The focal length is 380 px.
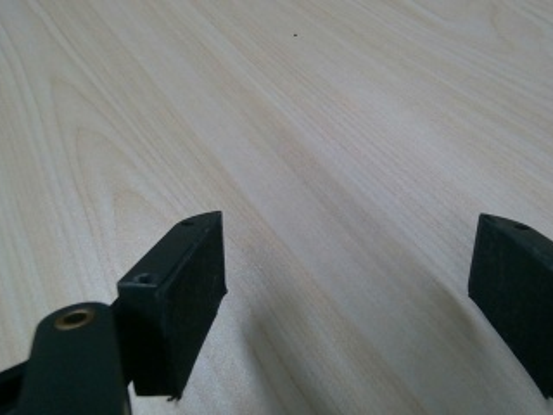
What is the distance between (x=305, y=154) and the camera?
0.142m

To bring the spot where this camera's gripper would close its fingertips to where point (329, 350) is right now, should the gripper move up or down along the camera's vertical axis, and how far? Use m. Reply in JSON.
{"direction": "down", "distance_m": 0.034}

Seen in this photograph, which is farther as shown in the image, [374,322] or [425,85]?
[425,85]

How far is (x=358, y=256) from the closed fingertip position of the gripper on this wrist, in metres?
0.014

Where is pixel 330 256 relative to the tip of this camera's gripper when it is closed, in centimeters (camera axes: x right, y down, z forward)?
(-0.1, 0.9, 0.9)

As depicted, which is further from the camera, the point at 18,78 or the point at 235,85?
the point at 18,78

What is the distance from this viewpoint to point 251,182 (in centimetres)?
14.0

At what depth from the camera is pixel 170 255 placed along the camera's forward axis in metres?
0.075

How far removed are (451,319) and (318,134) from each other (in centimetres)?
8.1

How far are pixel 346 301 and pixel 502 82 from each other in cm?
10.9

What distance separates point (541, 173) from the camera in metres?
0.120

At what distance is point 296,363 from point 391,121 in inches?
3.71

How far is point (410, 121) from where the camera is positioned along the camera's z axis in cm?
14.1

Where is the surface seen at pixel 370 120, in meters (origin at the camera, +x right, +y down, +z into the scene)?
(0.037, -0.034, 0.145)

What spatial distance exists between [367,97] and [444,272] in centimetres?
7.8

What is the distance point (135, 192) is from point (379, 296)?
97 millimetres

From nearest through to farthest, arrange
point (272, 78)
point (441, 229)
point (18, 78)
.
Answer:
point (441, 229)
point (272, 78)
point (18, 78)

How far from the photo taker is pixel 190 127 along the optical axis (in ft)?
0.524

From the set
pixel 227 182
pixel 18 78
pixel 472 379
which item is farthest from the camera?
pixel 18 78

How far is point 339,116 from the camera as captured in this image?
0.487ft

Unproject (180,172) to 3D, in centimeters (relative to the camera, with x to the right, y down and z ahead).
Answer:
(-3.6, -1.4, 14.8)

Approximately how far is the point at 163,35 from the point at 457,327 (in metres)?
0.187

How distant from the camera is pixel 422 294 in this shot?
10.9 cm

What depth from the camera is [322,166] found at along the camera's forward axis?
13.8 centimetres

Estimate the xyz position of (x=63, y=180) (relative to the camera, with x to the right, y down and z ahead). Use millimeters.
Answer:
(-84, -11, 157)

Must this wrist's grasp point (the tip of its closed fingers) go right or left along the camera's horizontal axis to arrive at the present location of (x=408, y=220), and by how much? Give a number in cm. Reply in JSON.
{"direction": "right", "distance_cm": 2.5}

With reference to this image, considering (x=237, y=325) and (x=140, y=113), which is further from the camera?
(x=140, y=113)
